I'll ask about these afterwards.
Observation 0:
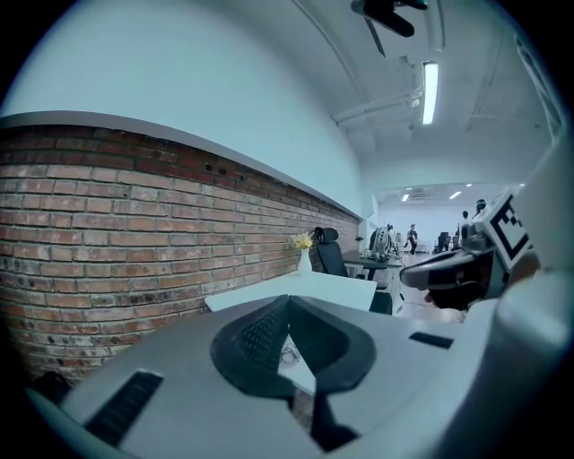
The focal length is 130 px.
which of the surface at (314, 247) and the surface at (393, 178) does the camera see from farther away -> the surface at (393, 178)
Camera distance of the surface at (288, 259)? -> 104 centimetres
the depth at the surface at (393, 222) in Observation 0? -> 555 centimetres
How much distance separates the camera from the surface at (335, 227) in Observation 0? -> 178 centimetres
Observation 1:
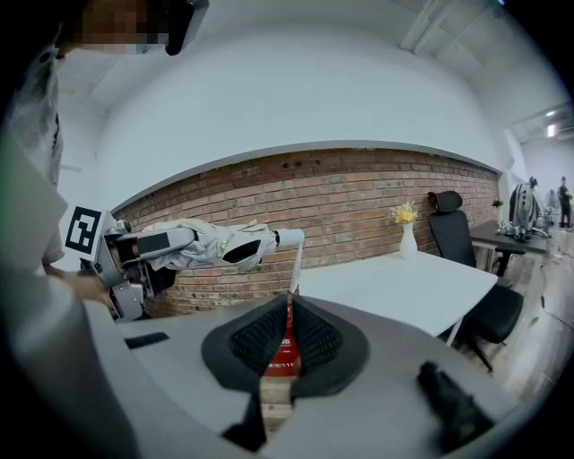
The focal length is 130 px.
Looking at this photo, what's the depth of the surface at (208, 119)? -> 61 centimetres
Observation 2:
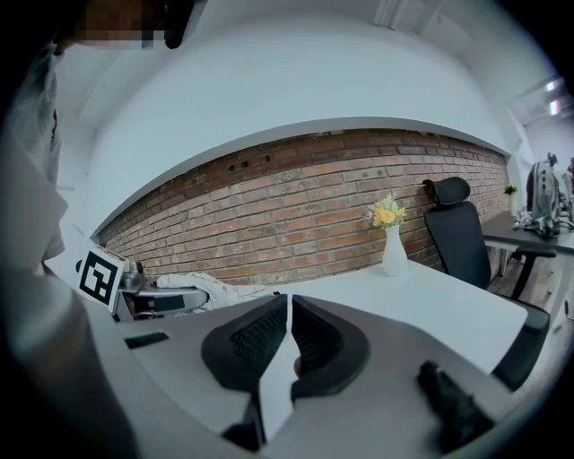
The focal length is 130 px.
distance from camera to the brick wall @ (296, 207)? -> 62 centimetres
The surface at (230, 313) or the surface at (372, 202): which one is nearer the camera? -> the surface at (230, 313)
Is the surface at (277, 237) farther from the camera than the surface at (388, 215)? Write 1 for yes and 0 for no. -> 1
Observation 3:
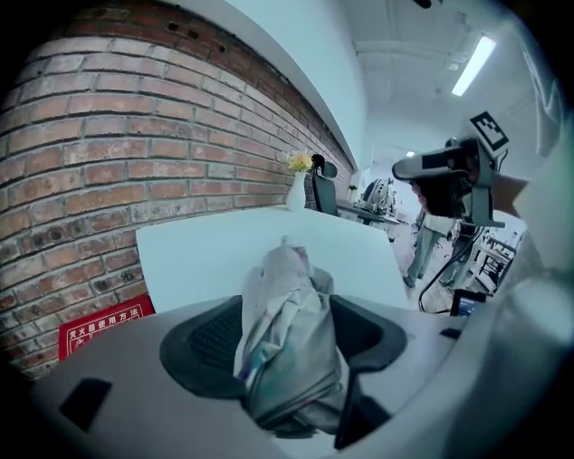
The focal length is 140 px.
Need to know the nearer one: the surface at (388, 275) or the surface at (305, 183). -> the surface at (388, 275)
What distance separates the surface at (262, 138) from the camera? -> 56 centimetres
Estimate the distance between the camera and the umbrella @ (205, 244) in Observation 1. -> 16 centimetres
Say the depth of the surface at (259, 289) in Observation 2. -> 22 centimetres
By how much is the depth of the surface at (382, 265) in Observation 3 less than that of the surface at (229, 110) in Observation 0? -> 21 centimetres
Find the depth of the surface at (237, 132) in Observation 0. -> 55 centimetres
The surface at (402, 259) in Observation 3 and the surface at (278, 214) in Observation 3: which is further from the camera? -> the surface at (402, 259) in Observation 3
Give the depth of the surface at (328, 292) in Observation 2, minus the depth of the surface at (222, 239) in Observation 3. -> 18 centimetres
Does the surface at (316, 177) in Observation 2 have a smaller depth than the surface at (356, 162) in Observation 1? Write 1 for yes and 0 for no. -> 1
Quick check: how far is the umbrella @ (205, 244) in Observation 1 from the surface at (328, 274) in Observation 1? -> 65 centimetres
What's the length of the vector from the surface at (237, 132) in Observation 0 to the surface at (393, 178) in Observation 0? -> 345 centimetres
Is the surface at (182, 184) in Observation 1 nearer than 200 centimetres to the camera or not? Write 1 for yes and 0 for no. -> 1
